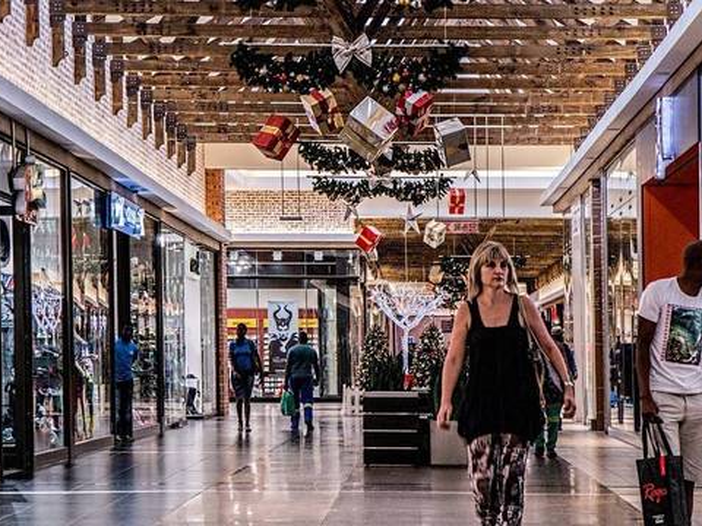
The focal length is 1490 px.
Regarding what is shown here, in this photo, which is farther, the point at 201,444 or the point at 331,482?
the point at 201,444

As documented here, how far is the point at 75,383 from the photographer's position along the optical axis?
52.4 feet

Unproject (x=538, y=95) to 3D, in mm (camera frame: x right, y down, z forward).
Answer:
(2410, -2148, 19179)

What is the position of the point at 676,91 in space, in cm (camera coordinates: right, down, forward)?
(291, -154, 1341)

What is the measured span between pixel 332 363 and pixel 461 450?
21947 mm

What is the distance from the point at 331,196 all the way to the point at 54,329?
7387mm

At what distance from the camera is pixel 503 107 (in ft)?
65.9

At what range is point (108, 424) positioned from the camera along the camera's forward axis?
17.9 meters

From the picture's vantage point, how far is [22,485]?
39.7 feet

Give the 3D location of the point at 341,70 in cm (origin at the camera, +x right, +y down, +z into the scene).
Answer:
(-8, -161, 1248)

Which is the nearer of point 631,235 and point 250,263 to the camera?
point 631,235

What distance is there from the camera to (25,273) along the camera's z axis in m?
13.9

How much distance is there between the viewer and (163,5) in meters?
14.0

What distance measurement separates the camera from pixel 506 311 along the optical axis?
6.41m

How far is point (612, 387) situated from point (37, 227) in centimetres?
848

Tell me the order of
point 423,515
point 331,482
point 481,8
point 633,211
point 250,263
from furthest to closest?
point 250,263 → point 633,211 → point 481,8 → point 331,482 → point 423,515

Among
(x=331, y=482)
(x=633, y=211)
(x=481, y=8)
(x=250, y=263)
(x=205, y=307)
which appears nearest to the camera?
(x=331, y=482)

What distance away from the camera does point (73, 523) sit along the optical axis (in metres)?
8.98

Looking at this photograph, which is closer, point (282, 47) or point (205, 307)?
point (282, 47)

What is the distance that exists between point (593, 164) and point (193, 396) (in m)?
9.02

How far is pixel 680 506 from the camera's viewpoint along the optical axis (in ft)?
20.4

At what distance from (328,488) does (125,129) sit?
8.40 meters

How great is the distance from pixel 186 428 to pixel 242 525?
13659 millimetres
